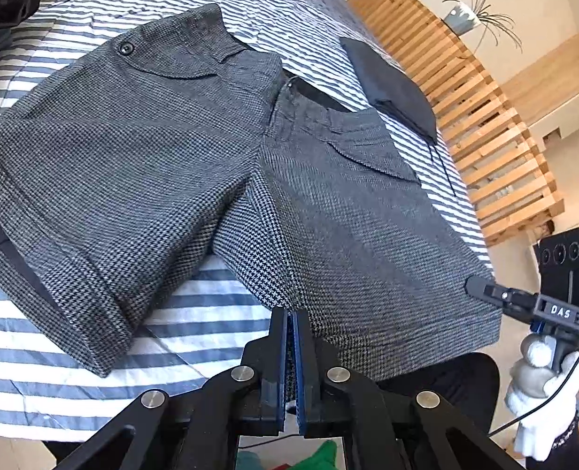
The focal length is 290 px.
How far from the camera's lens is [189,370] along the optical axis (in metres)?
0.168

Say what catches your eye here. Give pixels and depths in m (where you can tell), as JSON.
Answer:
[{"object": "folded dark garment", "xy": [390, 84], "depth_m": 0.522}, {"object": "wooden slatted rail", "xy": [475, 107], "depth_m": 0.654}, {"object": "striped bed", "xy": [29, 361]}]

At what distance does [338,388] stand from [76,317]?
0.399 feet

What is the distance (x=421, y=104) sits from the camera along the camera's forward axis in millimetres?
579

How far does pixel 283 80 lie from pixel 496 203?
2.089 ft

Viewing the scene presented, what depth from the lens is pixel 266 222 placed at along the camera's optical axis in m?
0.193

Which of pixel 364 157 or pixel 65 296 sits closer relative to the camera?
pixel 65 296

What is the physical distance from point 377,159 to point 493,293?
0.708 feet

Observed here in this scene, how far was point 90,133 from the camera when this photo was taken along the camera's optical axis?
6.83 inches

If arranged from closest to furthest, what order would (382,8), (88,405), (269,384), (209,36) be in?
(269,384) < (88,405) < (209,36) < (382,8)

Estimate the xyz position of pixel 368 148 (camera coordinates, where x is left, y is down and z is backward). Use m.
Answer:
(-0.100, -0.110, -0.351)

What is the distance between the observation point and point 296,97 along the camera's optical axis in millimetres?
340

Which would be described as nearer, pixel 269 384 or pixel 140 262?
pixel 269 384

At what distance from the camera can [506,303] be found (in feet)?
0.753

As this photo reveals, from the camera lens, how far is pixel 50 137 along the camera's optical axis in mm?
151

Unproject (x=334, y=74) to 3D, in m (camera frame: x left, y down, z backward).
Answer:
(-0.080, -0.289, -0.467)

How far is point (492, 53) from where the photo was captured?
1.820 meters

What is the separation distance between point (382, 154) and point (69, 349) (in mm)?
382
